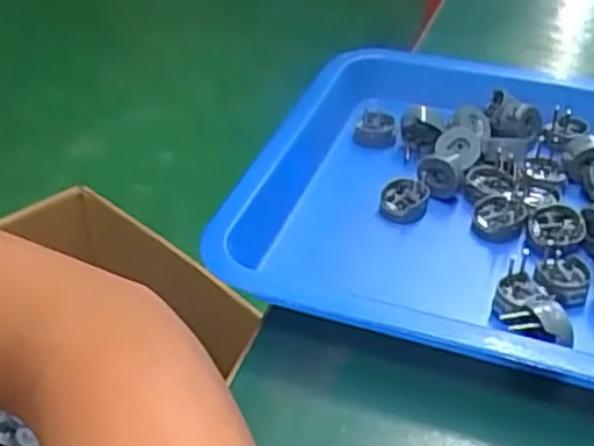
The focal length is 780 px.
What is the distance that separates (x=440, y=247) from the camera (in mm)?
434

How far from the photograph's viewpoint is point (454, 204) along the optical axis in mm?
458

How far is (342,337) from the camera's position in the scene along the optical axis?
38.1 cm

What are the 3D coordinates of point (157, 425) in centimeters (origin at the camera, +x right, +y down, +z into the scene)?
(-4.8, 6.9, 26.4)

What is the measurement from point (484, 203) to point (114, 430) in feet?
0.862

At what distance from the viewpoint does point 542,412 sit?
347 millimetres

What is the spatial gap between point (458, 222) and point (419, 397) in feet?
0.421

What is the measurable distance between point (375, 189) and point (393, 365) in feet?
0.412

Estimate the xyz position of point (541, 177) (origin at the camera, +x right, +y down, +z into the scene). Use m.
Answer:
(0.144, -0.027, 0.465)

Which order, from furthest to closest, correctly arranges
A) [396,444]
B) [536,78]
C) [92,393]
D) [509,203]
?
[536,78]
[509,203]
[396,444]
[92,393]

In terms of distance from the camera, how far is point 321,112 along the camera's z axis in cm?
54.0

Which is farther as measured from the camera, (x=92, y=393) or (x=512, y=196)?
(x=512, y=196)

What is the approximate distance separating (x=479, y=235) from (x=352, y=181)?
90 millimetres

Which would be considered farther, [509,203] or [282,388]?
[509,203]

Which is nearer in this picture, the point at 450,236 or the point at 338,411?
the point at 338,411

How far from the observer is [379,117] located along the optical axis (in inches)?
20.09

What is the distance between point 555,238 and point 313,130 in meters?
0.181

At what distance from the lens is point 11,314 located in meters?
0.284

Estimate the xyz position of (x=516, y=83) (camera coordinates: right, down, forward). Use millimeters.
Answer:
(148, -94, 531)

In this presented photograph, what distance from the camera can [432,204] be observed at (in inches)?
18.01

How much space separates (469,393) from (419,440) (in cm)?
3.8

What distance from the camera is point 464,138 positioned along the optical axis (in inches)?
18.76

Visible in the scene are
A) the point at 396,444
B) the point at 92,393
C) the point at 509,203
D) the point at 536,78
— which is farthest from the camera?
the point at 536,78
